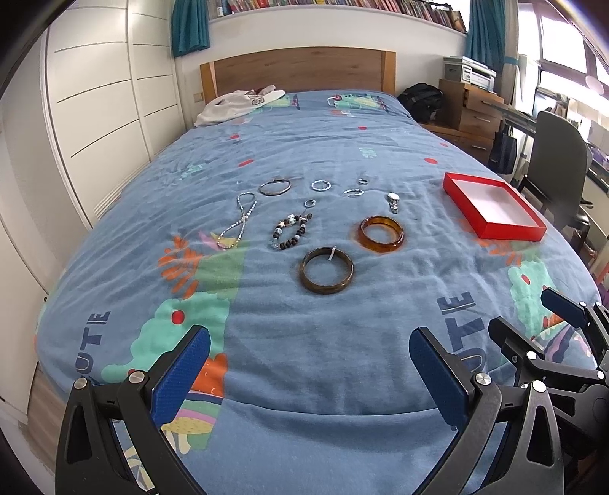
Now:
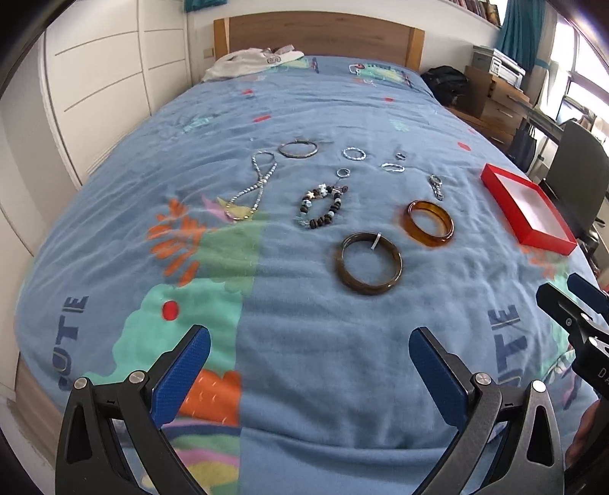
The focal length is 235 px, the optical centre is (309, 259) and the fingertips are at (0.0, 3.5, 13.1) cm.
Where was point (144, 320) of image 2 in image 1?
[157, 325]
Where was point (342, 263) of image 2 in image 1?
[304, 273]
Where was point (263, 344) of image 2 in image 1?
[243, 333]
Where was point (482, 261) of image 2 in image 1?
[432, 259]
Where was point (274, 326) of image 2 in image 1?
[251, 320]
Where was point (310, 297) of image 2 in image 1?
[278, 298]
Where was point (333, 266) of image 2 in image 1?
[297, 275]
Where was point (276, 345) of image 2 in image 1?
[252, 333]
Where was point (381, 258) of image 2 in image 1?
[336, 266]
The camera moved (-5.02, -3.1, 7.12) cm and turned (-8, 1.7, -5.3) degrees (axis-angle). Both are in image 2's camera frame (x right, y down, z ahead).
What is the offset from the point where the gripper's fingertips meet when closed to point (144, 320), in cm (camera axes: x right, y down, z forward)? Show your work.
Match in image 1: (157, 325)
Lens distortion: large, but it mostly cancels out here
With the camera's turn undone = (157, 325) rotated by (8, -1.7, 5.3) degrees = (147, 277)
Disparity in y = 277 − 320 = -43 px
Pixels from centre = 277 − 259 = 18 px
Depth = (focal length × move down − pixels from centre × move ahead) ÷ disparity = (235 × (-3.1) − 18 × 7.12) ÷ (-43) = (-728.5 − 128.16) ÷ (-43) = -856.66 ÷ (-43) = 19.9 cm
Right of the camera ≈ -17.6 cm
Down from the camera ≈ 6.5 cm
Offset = (right, down, depth) − fingertips = (-17.6, 6.5, 19.9) − (0.0, 3.5, 13.1) = (-17.6, 3.0, 6.8) cm
Would closing now pinch that exact spot? no
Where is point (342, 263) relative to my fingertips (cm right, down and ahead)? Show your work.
Match in image 1: (304, 273)
Lens distortion: small
With the camera's turn undone = (304, 273) rotated by (8, -1.7, 5.3) degrees = (297, 239)
Disparity in x = 297 − 342 = -45 px
Pixels from centre = 297 − 309 = -12 px
Depth = (focal length × move right − pixels from centre × move ahead) ÷ disparity = (235 × (-5.02) − (-12) × 7.12) ÷ (-45) = (-1179.7 − (-85.44)) ÷ (-45) = -1094.26 ÷ (-45) = 24.3 cm
Right of the camera = (x − centre x) × depth ÷ focal length = (342 − 309) × 24.3 ÷ 235 = 3.4 cm
Down from the camera = (y − centre y) × depth ÷ focal length = (263 − 259) × 24.3 ÷ 235 = 0.4 cm
Offset = (right, down, depth) − fingertips = (3.4, 0.4, 24.3) − (0.0, 3.5, 13.1) = (3.4, -3.1, 11.2) cm
Would closing now pinch that exact spot? no
